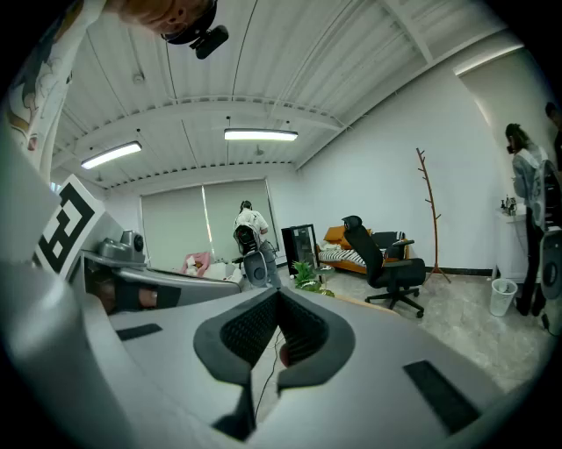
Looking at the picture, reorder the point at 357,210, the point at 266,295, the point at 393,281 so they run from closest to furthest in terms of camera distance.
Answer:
1. the point at 266,295
2. the point at 393,281
3. the point at 357,210

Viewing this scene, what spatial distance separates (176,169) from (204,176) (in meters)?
0.722

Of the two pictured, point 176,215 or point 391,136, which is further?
point 176,215

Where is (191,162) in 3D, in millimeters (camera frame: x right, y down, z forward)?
(-2065, -1411, 2633)

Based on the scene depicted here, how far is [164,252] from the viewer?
2685mm

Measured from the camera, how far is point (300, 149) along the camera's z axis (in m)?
3.177

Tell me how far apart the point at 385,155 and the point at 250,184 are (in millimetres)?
3231

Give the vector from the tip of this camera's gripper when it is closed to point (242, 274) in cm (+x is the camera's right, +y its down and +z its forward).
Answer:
(-80.5, 111.3, 265.2)

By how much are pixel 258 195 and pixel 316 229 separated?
1.898m

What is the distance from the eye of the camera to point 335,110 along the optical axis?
186.4 cm

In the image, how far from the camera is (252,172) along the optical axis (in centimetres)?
350.8

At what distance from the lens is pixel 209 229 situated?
10.431 feet

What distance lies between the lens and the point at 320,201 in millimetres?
3336

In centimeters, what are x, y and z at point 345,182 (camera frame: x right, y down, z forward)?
(136.8, -82.1, 251.7)

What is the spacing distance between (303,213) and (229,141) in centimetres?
269.9

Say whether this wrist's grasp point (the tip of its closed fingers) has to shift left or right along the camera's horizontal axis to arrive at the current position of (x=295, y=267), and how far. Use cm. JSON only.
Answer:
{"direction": "right", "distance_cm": 15.7}

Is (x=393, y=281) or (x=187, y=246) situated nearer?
(x=393, y=281)

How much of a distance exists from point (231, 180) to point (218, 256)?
204.8 cm

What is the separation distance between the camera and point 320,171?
3106 mm

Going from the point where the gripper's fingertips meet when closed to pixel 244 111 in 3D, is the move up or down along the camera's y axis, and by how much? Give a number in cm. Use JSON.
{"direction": "up", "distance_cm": 157.4}

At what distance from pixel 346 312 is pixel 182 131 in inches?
106.53

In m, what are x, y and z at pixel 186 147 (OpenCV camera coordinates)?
(-1.801, -1.450, 2.054)

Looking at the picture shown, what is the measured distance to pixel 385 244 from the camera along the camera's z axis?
70.73 inches

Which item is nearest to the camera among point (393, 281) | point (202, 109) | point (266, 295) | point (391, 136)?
point (266, 295)

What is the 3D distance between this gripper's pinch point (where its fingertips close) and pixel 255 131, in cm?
212.7

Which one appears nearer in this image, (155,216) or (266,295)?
(266,295)

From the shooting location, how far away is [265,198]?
3781mm
